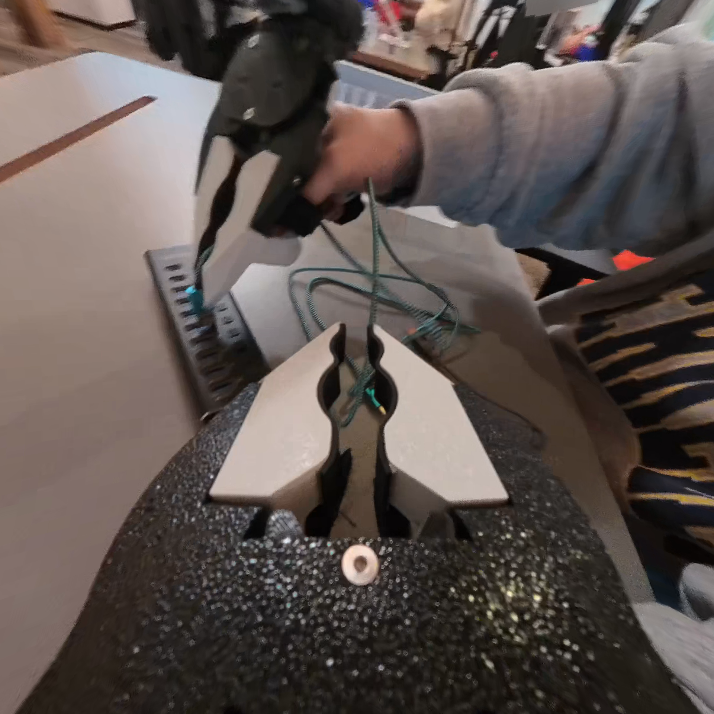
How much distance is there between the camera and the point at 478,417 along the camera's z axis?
0.274 ft

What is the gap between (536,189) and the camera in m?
0.26

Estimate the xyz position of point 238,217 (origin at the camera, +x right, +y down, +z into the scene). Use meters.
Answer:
(-0.069, -0.080, 0.173)

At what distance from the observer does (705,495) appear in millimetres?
213

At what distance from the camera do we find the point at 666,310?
0.854ft

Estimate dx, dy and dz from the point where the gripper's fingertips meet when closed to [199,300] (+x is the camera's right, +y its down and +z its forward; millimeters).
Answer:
(-105, -22, 47)

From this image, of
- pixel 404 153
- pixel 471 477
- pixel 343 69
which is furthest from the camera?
pixel 343 69

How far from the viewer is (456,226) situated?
1.434ft

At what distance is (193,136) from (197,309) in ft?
1.31

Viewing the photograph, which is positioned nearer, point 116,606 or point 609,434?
point 116,606

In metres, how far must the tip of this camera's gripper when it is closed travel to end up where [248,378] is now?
0.09

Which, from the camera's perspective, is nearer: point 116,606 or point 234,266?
point 116,606

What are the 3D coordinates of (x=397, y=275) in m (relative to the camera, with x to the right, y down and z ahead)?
(0.046, -0.093, 0.340)

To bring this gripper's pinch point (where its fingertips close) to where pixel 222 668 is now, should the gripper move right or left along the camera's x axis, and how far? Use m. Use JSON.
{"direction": "left", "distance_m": 0.018}

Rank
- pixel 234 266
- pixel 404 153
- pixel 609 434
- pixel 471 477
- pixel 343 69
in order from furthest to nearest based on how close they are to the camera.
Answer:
pixel 343 69
pixel 609 434
pixel 404 153
pixel 234 266
pixel 471 477

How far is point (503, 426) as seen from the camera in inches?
3.19

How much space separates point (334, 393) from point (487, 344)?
0.784 ft

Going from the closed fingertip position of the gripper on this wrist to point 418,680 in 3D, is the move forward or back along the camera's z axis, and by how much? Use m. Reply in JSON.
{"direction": "back", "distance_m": 0.113}

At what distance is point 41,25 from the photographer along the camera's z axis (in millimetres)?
2230

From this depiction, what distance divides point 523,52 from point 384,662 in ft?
11.80

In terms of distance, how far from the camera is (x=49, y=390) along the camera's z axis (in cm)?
19.1

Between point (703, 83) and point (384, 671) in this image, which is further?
point (703, 83)

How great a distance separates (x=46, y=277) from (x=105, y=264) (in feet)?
0.13

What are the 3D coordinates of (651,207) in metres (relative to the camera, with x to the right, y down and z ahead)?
(0.264, -0.134, 0.269)

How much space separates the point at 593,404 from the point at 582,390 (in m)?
0.01

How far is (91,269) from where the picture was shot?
25.6 cm

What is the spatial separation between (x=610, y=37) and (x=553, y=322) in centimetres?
290.9
